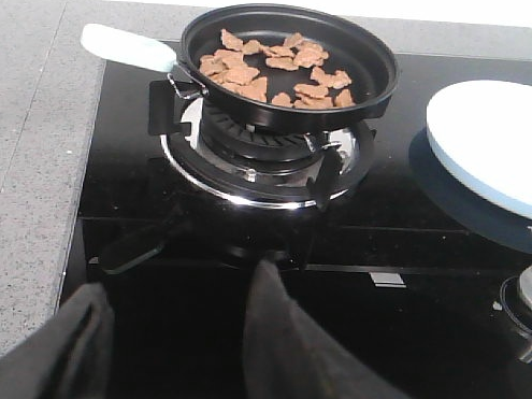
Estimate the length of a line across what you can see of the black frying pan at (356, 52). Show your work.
Physical size: about 21.3 cm
Edges: (84, 29), (392, 90)
Apparent size = sqrt((392 - 84)^2 + (90 - 29)^2) = 314 px
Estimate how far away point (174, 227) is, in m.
0.380
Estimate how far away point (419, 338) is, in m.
0.328
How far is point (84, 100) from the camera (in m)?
0.494
